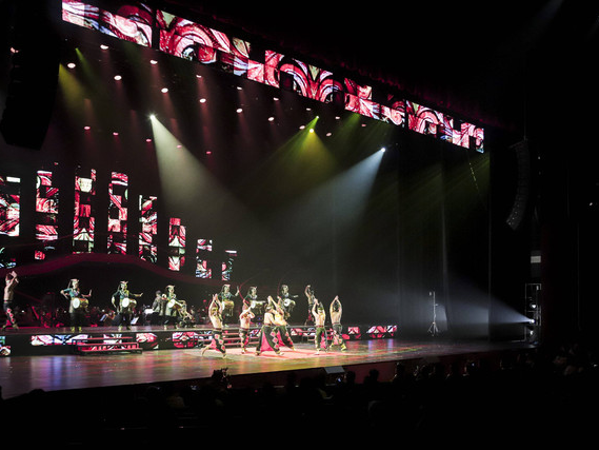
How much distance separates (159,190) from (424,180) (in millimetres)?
8929

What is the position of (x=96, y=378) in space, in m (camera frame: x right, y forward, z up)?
(-3.15, 8.62, -2.38)

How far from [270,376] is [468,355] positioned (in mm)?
5651

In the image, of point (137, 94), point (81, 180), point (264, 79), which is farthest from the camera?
point (81, 180)

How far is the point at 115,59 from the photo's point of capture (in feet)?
36.8

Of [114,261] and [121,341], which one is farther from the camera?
[114,261]

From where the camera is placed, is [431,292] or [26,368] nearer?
[26,368]

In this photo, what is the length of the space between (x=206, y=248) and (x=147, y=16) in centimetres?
1104

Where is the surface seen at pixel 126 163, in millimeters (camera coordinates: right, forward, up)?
(-5601, 18042, 1981)

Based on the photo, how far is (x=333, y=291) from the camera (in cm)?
2036

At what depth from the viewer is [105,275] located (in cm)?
1789

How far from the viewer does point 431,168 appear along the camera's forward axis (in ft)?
61.4

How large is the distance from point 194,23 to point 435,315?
12998 mm

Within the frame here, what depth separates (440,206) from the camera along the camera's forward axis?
18.7 metres

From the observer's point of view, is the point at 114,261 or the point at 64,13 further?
the point at 114,261

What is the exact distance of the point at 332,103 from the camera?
12.8 metres

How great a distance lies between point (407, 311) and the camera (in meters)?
19.1

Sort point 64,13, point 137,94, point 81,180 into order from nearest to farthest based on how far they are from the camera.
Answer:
point 64,13
point 137,94
point 81,180

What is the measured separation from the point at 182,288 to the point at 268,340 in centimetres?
720

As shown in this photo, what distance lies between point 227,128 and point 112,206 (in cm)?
461

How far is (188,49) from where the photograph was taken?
10234 mm

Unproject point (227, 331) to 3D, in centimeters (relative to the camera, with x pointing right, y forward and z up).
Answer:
(-204, 1591, -304)

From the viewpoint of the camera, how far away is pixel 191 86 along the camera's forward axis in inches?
511
